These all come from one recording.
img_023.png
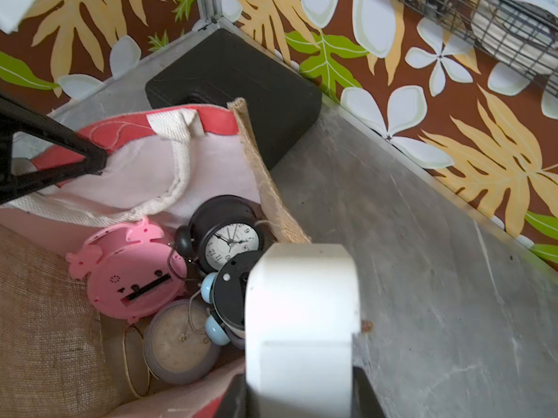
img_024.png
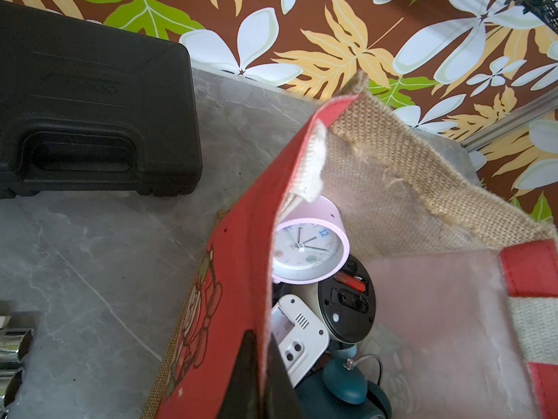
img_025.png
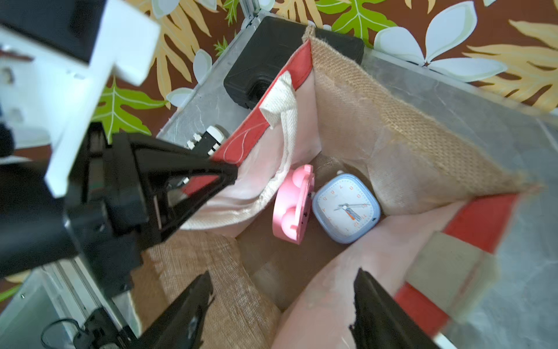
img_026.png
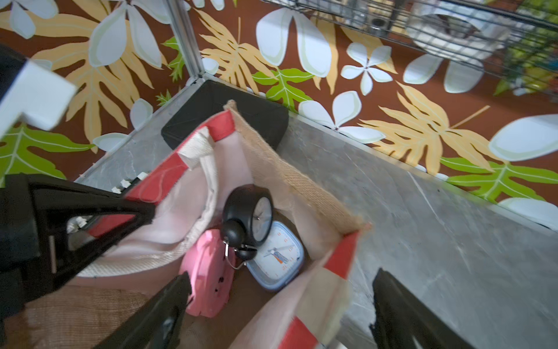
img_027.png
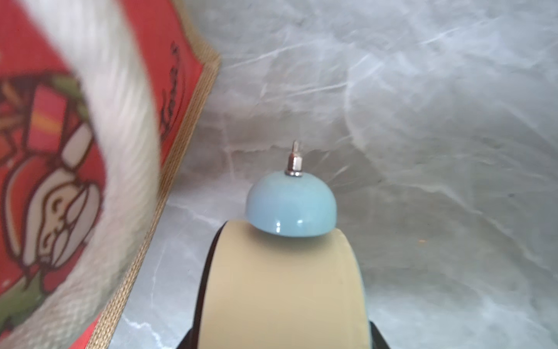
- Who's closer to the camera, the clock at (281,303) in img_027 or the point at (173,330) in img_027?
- the clock at (281,303) in img_027
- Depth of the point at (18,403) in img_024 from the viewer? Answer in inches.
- 7.4 in
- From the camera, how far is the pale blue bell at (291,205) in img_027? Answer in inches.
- 3.3 in
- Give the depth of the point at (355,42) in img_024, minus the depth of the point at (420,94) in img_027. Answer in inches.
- 9.3 in
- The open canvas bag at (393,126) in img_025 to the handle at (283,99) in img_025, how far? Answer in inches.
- 3.6 in
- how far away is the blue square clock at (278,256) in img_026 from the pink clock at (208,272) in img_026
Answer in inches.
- 4.8 in
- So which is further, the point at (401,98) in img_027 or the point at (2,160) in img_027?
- the point at (401,98) in img_027
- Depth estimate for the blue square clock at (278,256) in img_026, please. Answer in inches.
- 13.0 in
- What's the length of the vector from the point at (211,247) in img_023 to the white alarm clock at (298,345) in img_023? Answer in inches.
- 12.1 in
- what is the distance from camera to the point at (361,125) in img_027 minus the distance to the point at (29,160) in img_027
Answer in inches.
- 5.2 in
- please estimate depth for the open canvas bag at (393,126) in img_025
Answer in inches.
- 6.2 in
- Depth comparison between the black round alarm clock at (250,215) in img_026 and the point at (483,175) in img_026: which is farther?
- the point at (483,175) in img_026
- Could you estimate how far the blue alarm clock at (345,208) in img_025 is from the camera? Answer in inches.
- 12.4 in
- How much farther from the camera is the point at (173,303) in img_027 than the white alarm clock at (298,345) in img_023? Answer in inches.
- 3.9 in
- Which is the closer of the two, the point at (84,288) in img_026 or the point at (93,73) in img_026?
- the point at (84,288) in img_026
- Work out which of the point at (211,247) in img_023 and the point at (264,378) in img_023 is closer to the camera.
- the point at (264,378) in img_023
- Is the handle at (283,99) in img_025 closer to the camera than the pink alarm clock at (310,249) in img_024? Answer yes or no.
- yes
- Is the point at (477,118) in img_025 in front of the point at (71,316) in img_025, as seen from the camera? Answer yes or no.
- yes
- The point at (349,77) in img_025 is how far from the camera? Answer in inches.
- 6.4 in
